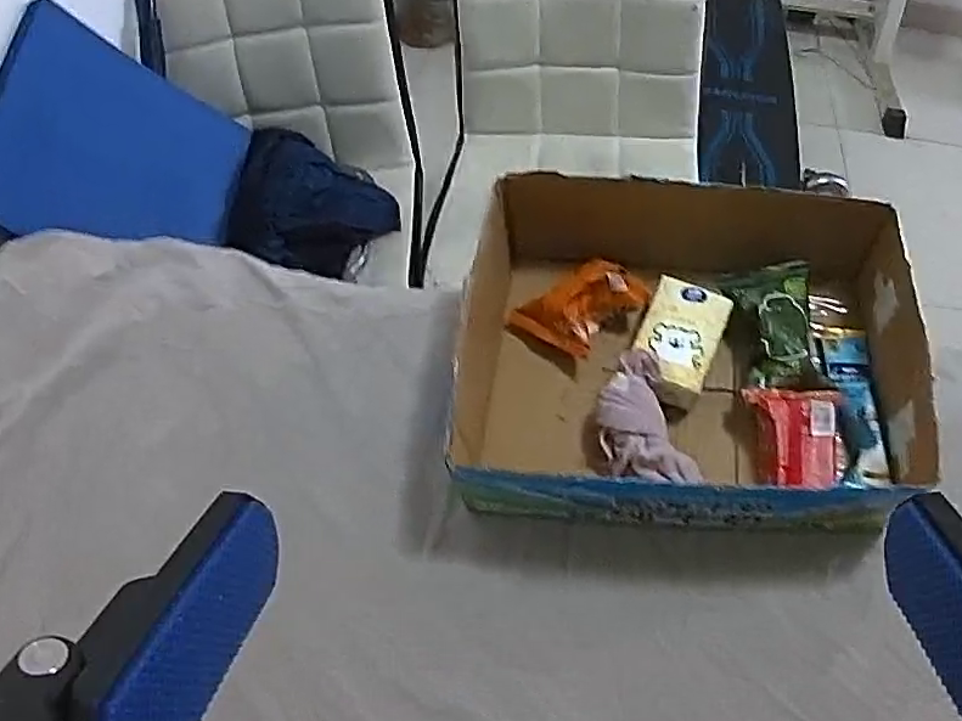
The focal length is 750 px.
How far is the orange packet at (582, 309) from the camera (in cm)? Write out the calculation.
True size: about 9.4 cm
Opposite edges: (536, 340), (632, 278)
Size in the image = sqrt((632 - 536)^2 + (340 - 278)^2) = 114 px
Depth = focal length * true size / size in the image = 750 * 9.4 / 114 = 61.8 cm
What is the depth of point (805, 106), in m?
1.97
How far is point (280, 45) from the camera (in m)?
1.04
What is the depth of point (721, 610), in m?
0.50
